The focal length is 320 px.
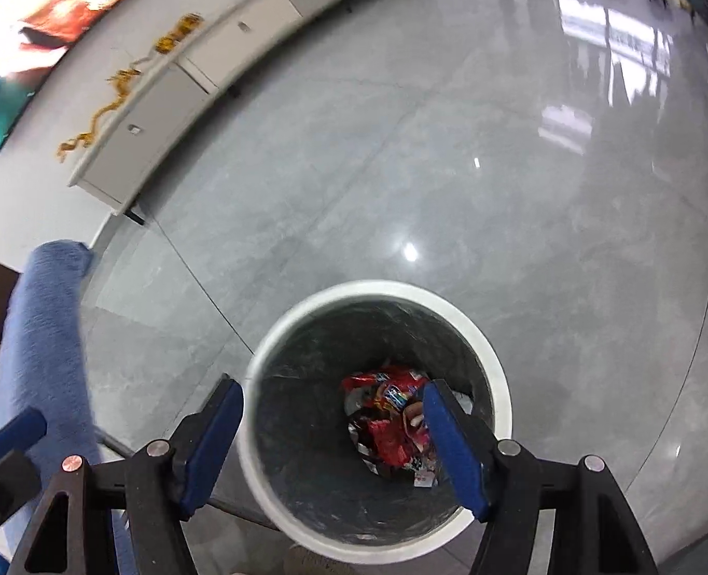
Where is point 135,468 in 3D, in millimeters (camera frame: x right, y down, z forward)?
(-55, 46, 57)

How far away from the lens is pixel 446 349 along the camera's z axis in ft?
0.972

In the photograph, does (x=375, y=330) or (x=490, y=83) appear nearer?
(x=375, y=330)

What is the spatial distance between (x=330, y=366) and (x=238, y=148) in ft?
3.176

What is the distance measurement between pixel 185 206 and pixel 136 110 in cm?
47.1

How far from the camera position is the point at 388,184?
66.5 centimetres

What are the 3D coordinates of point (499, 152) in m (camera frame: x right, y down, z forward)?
(0.311, -0.286, 0.582)

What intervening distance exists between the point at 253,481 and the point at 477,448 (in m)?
0.256

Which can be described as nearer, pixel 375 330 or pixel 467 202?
pixel 375 330

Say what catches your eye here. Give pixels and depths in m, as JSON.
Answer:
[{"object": "long white cabinet", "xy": [192, 76], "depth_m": 0.959}, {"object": "round white-rimmed bin", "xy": [488, 351], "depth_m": 0.227}]

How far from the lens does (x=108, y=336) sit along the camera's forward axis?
968mm

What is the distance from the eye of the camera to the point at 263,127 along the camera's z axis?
1.004 metres

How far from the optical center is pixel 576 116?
535mm

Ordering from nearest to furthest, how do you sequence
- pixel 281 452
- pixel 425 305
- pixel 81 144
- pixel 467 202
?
pixel 425 305
pixel 281 452
pixel 467 202
pixel 81 144

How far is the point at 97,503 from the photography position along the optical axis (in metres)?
0.048

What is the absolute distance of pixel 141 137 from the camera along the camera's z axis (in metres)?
0.946

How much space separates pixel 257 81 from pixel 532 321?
1.477 meters

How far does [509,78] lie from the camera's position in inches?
25.86
